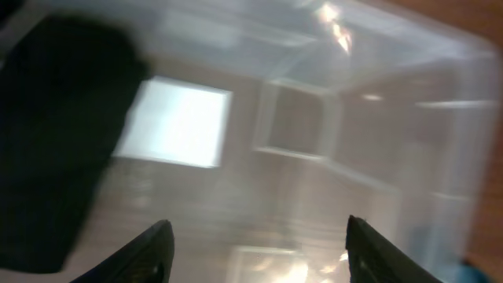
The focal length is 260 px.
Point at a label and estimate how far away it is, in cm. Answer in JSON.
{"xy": [177, 122], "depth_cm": 24.2}
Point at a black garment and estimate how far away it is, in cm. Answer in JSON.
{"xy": [54, 134], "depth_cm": 21.8}
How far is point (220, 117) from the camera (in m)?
0.252
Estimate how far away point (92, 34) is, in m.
0.221
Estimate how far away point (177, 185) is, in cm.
24.7
